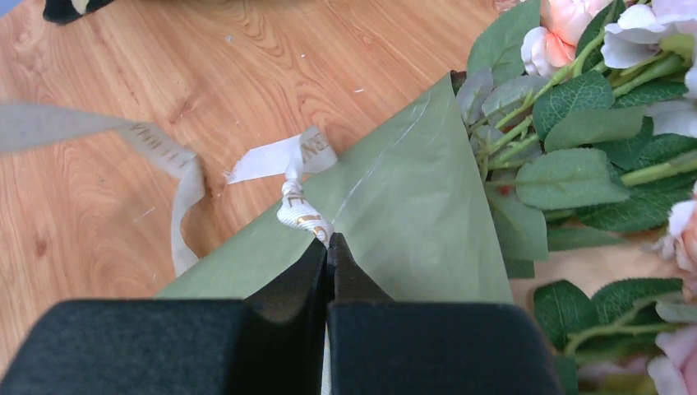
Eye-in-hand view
Question: Distance, pixel (531,40) to pixel (534,179), in meters? No need to be exact. Digits only.
Answer: 0.08

Question: Which is the more faraway one, pixel (534,179) or pixel (25,224)?
Answer: pixel (25,224)

Question: Tell which is farther away: pixel (244,109) or pixel (531,40).
Answer: pixel (244,109)

Question: Range to pixel (316,248), in meters? No need to be exact. Digits only.
Answer: 0.12

